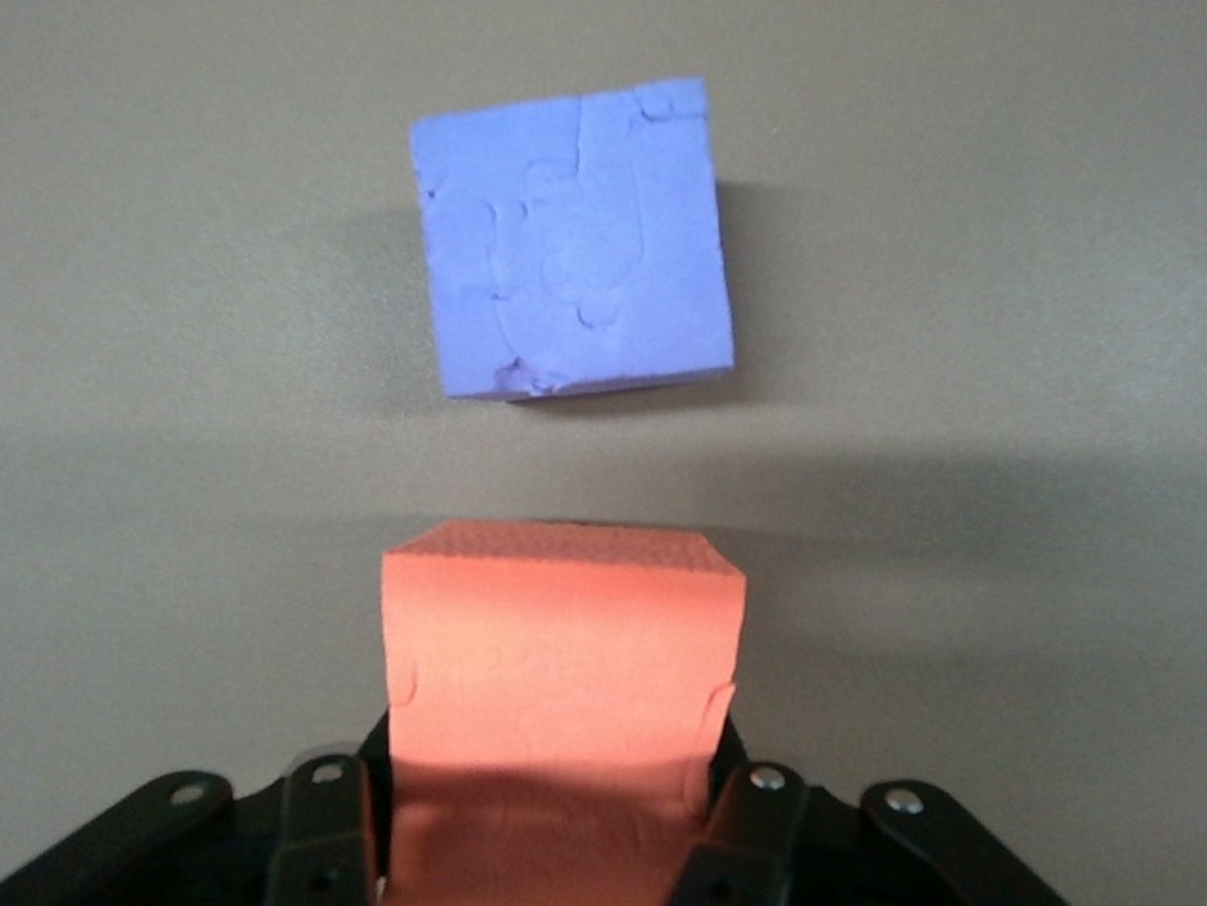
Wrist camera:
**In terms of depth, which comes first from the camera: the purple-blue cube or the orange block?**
The orange block

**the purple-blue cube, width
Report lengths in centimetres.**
6.0 centimeters

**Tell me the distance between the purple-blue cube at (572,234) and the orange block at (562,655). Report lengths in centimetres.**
8.4 centimeters

